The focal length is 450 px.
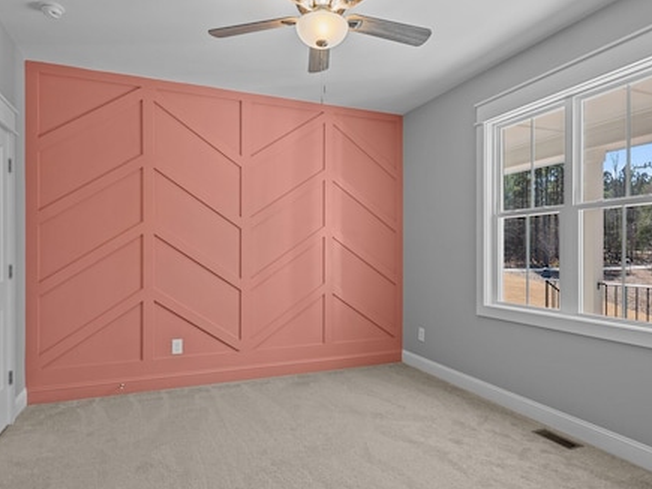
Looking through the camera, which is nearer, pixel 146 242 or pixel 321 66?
pixel 321 66

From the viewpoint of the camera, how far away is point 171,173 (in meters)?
3.92

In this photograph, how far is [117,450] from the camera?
2678mm

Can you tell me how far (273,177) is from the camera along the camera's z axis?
433 cm

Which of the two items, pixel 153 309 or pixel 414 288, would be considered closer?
pixel 153 309

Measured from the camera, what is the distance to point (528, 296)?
11.7 feet

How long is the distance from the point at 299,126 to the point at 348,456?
304 centimetres

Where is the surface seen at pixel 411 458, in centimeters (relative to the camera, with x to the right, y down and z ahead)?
(49, 124, 261)

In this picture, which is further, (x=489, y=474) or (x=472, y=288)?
(x=472, y=288)

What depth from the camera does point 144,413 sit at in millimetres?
3288

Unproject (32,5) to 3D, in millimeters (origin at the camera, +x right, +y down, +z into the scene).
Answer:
(-1791, -1457, 2722)

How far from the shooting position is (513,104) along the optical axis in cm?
344

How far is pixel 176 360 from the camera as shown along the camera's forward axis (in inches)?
154

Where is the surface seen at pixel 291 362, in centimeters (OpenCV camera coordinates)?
(-34, 114, 437)

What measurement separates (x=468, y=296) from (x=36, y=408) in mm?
3566

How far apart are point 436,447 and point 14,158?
351cm

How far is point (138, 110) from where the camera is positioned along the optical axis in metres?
3.81

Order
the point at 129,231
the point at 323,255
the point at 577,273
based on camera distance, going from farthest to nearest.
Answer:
the point at 323,255, the point at 129,231, the point at 577,273

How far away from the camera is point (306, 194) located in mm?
4487

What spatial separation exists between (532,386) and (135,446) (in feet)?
8.92

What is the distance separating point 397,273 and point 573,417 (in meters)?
2.27

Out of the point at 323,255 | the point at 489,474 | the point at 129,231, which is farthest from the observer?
the point at 323,255

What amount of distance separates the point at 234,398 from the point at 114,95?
2699 mm
